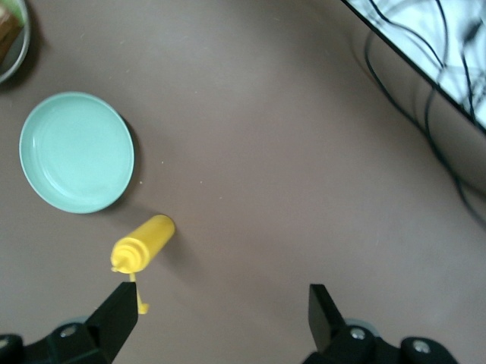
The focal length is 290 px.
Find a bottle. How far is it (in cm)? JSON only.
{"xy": [144, 243], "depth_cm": 39.2}
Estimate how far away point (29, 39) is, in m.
0.477
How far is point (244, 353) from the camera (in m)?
0.535
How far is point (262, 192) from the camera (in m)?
0.498
